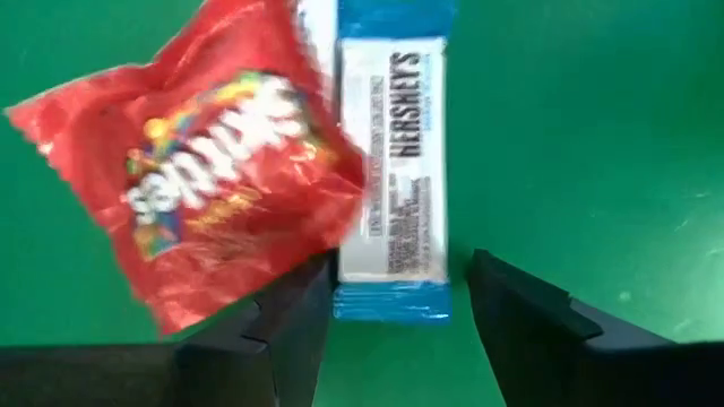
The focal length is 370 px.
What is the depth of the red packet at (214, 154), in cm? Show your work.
Physical size ≈ 6.6 cm
Endpoints: (95, 220), (321, 96)
Size in pixels = sqrt((321 - 95)^2 + (220 - 96)^2) = 258 px
Distance = focal length * physical size / size in pixels = 370 * 6.6 / 258 = 9.5 cm
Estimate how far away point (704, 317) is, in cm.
11.5
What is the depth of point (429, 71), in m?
0.106
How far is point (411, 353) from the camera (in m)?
0.109
